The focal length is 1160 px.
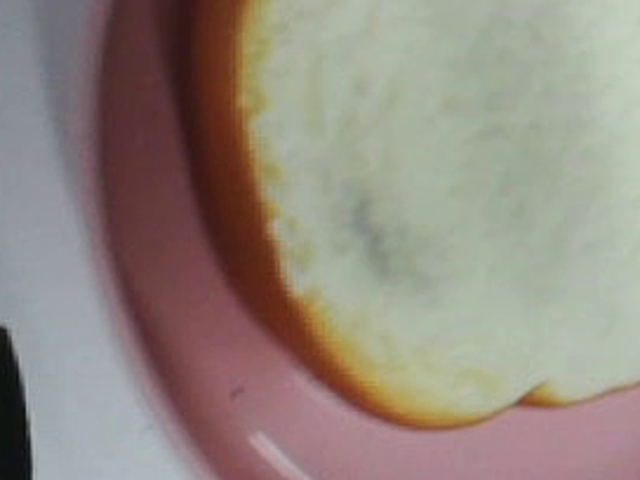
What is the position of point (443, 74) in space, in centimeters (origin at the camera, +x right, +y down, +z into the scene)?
(2.2, -3.0, 20.8)

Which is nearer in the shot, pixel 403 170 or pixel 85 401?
pixel 403 170

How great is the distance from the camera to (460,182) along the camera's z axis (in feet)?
0.687

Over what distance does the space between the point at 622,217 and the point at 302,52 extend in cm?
6.6

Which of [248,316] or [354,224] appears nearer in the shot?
[354,224]

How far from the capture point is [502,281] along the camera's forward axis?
21.1 cm

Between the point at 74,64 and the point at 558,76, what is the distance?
0.091m

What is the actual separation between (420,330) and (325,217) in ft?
0.087

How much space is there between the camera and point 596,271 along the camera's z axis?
213 millimetres

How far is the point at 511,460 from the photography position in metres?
0.263

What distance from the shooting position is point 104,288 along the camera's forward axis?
0.685ft

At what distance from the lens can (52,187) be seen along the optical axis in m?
0.228

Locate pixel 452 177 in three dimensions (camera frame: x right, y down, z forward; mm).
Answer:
(24, -11, 209)

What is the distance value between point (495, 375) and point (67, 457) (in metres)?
0.082

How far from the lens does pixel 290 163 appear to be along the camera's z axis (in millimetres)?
204

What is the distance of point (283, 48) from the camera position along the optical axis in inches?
7.97

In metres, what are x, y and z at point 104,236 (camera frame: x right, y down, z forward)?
(-0.036, -0.001, 0.208)

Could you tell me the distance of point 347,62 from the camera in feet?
0.674

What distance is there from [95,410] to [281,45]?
8.0cm

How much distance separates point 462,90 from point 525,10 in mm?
19

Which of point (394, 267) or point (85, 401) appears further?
point (85, 401)
